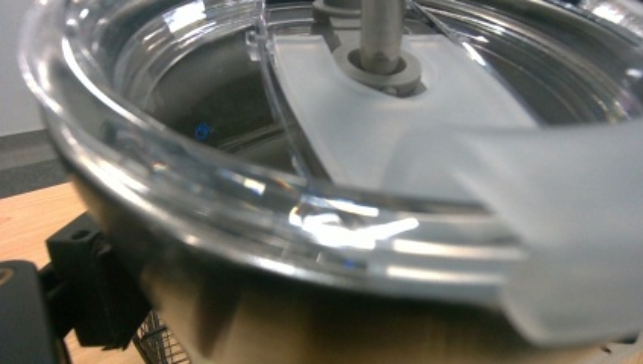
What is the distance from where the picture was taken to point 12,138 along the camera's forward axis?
55.72 inches

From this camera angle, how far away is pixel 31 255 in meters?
0.313

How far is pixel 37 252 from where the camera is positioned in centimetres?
31.6

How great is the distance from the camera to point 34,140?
1473 mm
